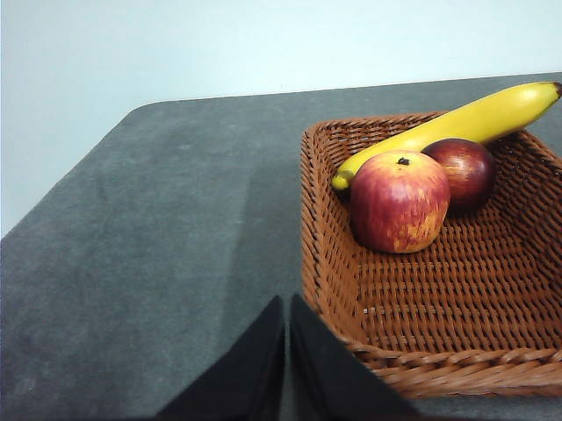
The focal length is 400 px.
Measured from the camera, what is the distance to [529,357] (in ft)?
0.556

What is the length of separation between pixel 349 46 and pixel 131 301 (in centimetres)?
53.4

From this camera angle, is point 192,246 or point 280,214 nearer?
point 192,246

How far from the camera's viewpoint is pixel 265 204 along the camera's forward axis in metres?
0.392

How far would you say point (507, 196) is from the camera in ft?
1.106

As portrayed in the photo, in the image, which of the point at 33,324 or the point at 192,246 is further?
the point at 192,246

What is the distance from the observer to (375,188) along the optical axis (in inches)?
10.76

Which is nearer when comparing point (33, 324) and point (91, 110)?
point (33, 324)

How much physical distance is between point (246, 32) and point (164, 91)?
17.3cm

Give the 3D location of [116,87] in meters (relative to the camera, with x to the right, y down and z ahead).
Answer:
(-0.294, -0.213, 0.689)

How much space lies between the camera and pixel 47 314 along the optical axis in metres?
0.289

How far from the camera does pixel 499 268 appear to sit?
28.4 cm

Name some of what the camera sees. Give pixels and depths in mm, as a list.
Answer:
- banana (457, 123): 343 mm
- grey table (159, 228): 370 mm
- wicker basket (334, 264): 241 mm

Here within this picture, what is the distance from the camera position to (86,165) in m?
0.505

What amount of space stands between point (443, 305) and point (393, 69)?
0.512 meters

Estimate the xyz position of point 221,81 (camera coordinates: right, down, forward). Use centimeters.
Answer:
(-11.2, -22.2, 68.0)

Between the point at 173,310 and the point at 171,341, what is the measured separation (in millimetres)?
28

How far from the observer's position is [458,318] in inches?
9.79
